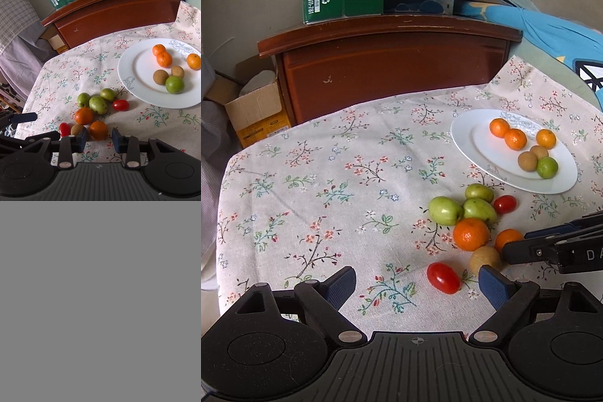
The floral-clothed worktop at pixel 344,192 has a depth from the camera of 0.257 meters.
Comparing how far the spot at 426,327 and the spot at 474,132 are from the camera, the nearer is the spot at 426,327.
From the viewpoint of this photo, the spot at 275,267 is 0.193 meters away.
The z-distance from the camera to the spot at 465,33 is 0.321 meters.
